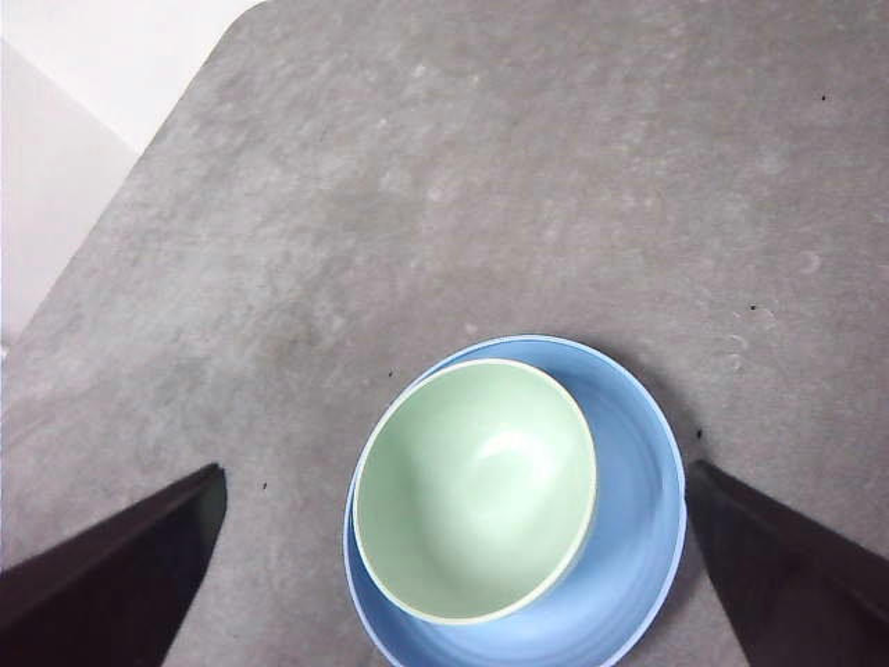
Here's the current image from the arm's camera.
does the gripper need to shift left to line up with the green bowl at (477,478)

no

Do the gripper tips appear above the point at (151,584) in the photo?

Yes.

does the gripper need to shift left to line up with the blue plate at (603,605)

no

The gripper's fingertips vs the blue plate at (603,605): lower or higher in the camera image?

The gripper's fingertips are higher in the camera image.

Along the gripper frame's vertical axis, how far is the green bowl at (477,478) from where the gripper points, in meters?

The up/down offset of the green bowl at (477,478) from the tool axis, in the gripper's frame, is 0.148 m down.

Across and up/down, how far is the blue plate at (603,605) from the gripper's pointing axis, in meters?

You'd move 0.073 m to the right and 0.168 m down.

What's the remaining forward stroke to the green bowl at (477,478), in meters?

0.216 m along the approach axis.

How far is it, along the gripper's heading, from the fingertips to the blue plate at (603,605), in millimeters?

The blue plate at (603,605): 138 mm.

